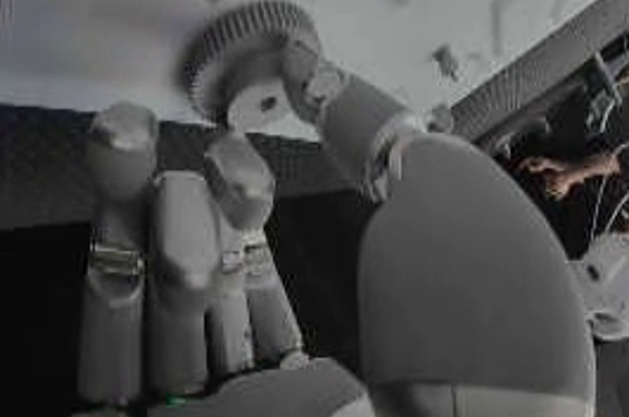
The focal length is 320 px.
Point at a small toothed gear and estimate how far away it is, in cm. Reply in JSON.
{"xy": [245, 36], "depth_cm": 11.1}
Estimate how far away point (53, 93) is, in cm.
9.9
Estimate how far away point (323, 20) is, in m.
0.139
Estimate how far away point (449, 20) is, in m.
0.181
